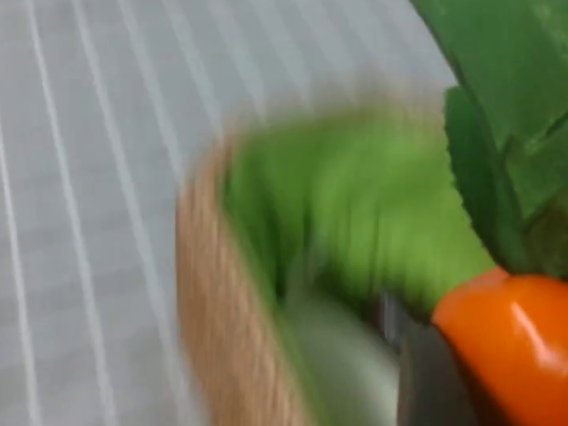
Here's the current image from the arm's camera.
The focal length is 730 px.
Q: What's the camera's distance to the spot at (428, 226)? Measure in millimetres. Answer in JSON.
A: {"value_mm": 403}
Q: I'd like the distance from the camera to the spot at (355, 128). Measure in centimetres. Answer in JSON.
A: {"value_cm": 39.2}
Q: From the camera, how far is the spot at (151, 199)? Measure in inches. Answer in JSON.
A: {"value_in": 21.6}
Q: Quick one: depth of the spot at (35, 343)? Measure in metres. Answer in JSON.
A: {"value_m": 0.463}
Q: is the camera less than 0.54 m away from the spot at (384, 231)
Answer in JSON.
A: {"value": true}
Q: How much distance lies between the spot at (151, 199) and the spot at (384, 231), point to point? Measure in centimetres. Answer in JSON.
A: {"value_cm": 20.8}
